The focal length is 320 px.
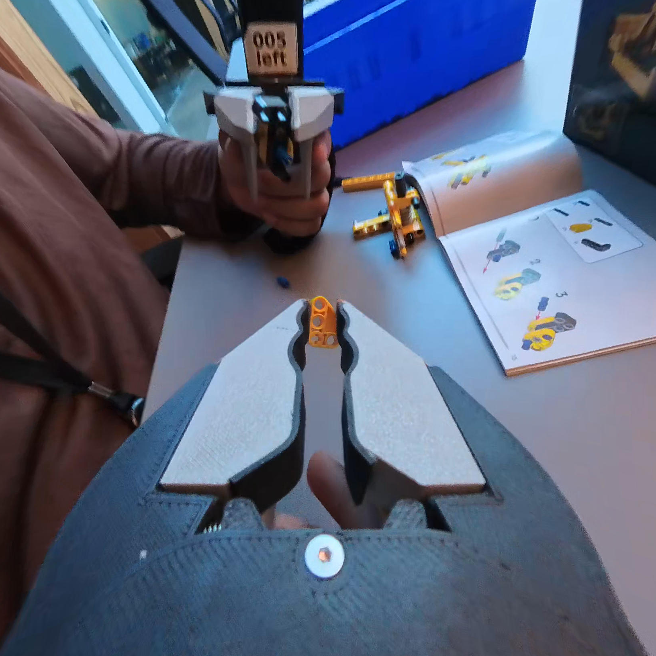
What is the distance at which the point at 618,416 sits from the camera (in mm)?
143

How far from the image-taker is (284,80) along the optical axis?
0.230 meters

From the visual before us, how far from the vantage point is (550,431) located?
14.7cm

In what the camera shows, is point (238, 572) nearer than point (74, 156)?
Yes

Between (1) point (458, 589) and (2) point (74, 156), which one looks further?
(2) point (74, 156)

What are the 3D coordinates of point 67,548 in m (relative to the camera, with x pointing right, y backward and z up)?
(-0.044, -0.053, -0.037)

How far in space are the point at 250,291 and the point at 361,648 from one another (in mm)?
265

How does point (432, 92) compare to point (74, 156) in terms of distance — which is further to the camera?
point (432, 92)

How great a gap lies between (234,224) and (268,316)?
0.146m

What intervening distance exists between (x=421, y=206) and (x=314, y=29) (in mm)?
384

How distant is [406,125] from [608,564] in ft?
1.366

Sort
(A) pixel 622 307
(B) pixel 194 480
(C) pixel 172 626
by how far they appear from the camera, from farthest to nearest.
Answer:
(A) pixel 622 307 → (B) pixel 194 480 → (C) pixel 172 626

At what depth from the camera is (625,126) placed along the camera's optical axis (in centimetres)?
21.9

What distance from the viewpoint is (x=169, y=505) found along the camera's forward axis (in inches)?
2.33

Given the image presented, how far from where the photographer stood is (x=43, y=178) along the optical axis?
0.941ft

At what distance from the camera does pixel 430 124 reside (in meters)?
0.366

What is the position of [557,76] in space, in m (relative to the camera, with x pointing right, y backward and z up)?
(0.233, -0.338, 0.255)

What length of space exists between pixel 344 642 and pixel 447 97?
49.4cm

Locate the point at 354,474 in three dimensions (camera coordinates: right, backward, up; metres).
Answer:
(0.006, -0.074, -0.034)

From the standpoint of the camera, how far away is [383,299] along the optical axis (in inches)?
9.06

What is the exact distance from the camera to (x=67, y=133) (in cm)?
32.9

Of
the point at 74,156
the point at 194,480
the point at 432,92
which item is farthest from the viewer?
the point at 432,92

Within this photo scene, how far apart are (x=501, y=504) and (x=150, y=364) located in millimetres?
304
